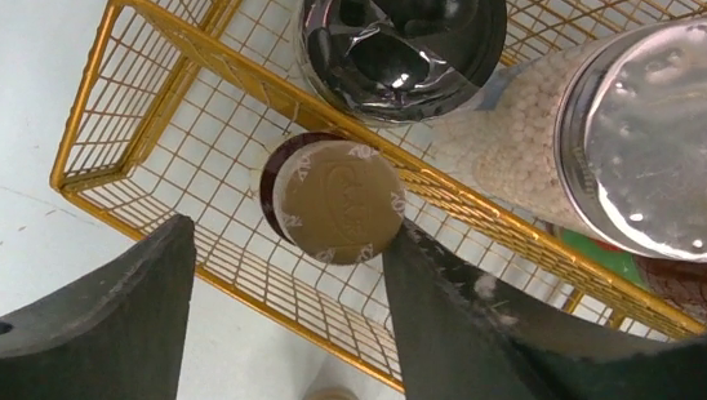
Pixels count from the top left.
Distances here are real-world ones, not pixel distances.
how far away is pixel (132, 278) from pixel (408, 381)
Around 6.3 centimetres, point to point.
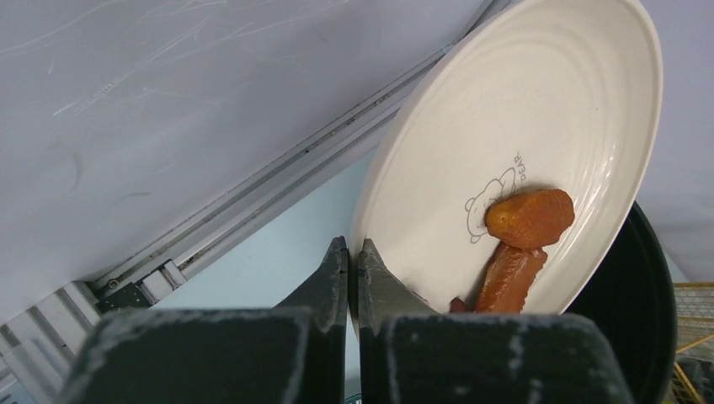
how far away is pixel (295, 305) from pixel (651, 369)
Around 32.4 centimetres, point to point.
